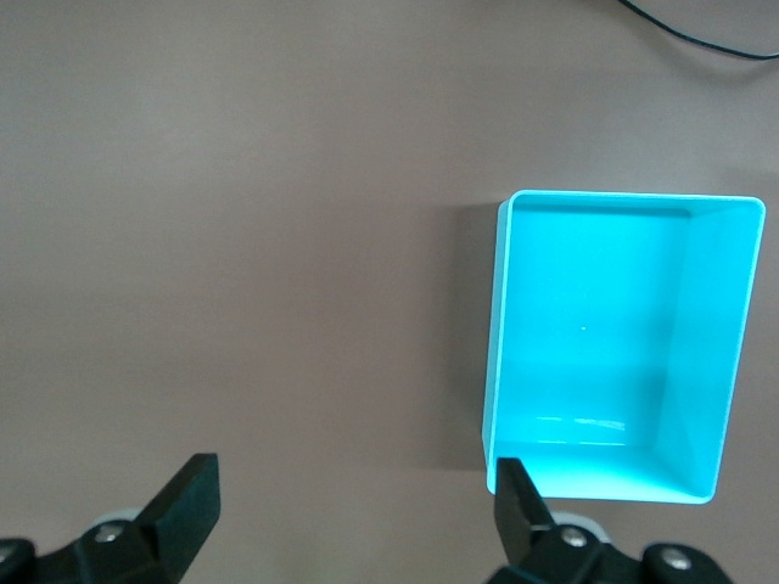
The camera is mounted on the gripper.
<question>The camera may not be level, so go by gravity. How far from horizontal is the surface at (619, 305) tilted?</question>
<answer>approximately 0 deg</answer>
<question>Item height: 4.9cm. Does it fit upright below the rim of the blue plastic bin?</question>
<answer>yes</answer>
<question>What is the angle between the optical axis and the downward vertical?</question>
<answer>approximately 11 deg</answer>
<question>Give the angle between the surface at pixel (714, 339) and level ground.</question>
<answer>approximately 89 deg</answer>
